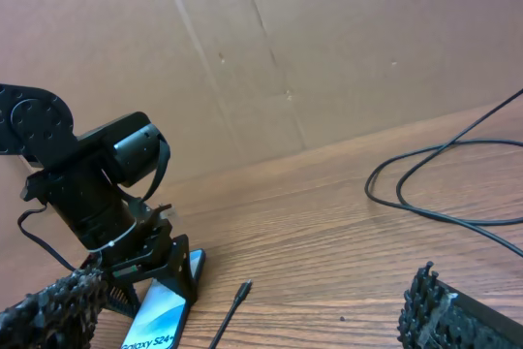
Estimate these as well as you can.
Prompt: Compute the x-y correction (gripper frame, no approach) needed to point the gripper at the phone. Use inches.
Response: left by 4.5, then down by 9.2

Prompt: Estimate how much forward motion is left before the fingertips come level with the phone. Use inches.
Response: 6.8

